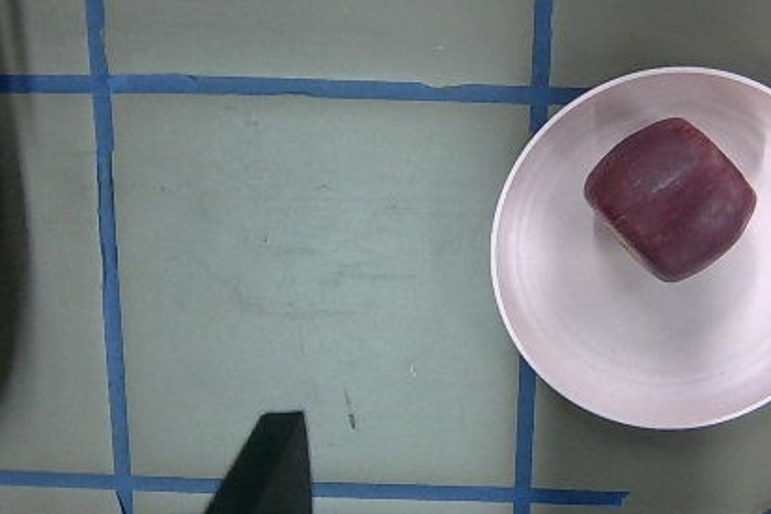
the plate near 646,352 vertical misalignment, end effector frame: down by 106 millimeters
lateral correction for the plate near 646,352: right
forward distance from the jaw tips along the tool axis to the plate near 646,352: 325 millimeters
